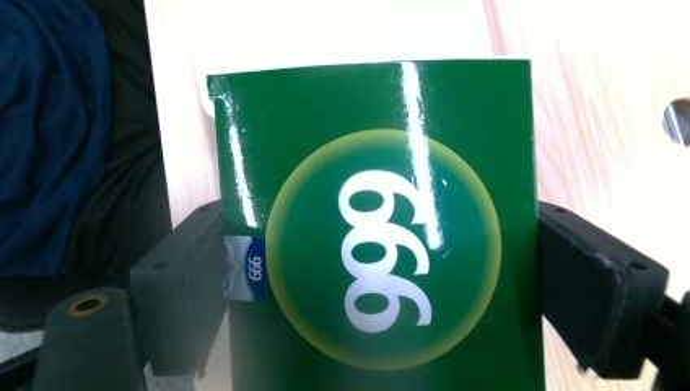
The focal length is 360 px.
<question>depth from camera for pixel (611, 323)
A rough figure will do.</question>
<answer>6 cm</answer>
<question>depth from camera for pixel (117, 362)
A rough figure will do.</question>
<answer>5 cm</answer>
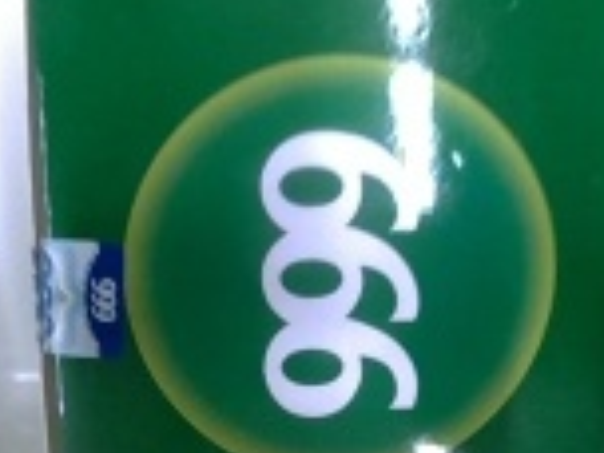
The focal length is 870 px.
<question>depth from camera for pixel (470, 439)
A rough figure will do.</question>
<answer>11 cm</answer>
<question>depth from camera for pixel (371, 439)
A rough figure will do.</question>
<answer>11 cm</answer>
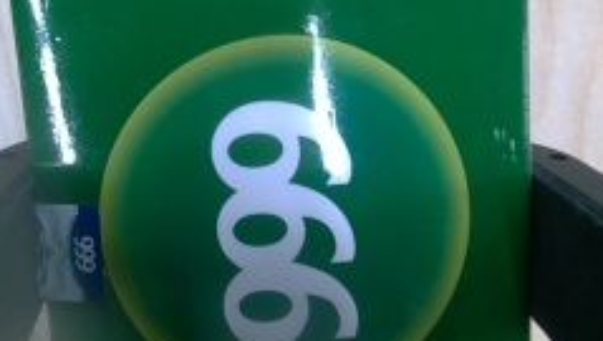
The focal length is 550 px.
<question>depth from camera for pixel (175, 122)
A rough figure will do.</question>
<answer>8 cm</answer>
<question>depth from camera for pixel (281, 236)
A rough figure will do.</question>
<answer>8 cm</answer>
